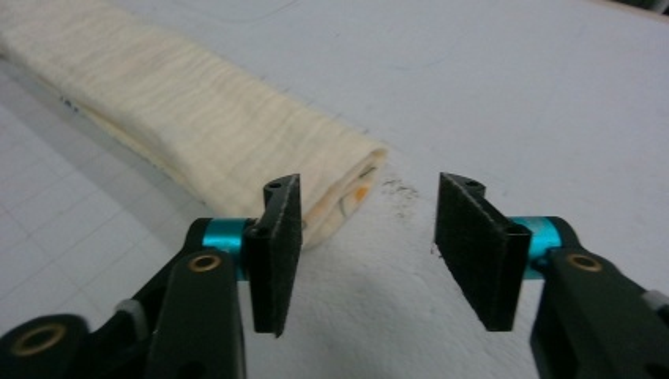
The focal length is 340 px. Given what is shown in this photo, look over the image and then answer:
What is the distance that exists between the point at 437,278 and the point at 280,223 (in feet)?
0.28

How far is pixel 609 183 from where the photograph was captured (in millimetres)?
171

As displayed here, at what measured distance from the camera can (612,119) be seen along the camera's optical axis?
20.2cm

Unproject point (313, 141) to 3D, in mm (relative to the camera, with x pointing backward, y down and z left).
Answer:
(-145, -20, 9)

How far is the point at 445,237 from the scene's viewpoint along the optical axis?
0.10 metres

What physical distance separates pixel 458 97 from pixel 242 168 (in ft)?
0.47

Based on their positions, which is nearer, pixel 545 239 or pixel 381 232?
pixel 545 239

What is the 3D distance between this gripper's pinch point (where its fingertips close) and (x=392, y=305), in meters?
0.04

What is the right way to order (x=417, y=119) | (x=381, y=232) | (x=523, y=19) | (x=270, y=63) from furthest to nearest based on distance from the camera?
(x=523, y=19) > (x=270, y=63) > (x=417, y=119) > (x=381, y=232)

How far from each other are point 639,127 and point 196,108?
0.24m

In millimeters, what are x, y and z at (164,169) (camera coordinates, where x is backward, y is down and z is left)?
(-156, -9, 77)

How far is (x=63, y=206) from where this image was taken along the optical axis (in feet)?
0.50

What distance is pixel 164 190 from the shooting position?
159 mm

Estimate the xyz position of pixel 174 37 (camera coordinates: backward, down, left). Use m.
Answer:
(-0.194, -0.086, 0.091)

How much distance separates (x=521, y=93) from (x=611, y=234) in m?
0.10

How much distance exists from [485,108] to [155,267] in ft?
0.63

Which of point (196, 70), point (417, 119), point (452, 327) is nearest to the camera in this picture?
point (452, 327)

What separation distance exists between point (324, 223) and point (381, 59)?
14.0cm

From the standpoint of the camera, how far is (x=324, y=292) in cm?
13.2

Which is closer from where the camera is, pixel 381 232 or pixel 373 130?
pixel 381 232

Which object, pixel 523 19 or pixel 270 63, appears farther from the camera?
pixel 523 19

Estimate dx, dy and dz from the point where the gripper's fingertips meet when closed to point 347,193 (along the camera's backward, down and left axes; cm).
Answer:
(-4.1, -0.5, 0.3)

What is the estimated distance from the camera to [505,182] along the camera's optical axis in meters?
0.17

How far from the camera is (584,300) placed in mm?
57

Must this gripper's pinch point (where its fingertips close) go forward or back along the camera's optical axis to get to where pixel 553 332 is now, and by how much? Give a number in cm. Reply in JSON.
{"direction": "back", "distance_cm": 4.7}

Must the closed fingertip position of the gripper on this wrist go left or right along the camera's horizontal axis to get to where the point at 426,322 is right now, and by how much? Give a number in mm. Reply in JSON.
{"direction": "right", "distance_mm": 25}

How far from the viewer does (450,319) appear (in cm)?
12.7
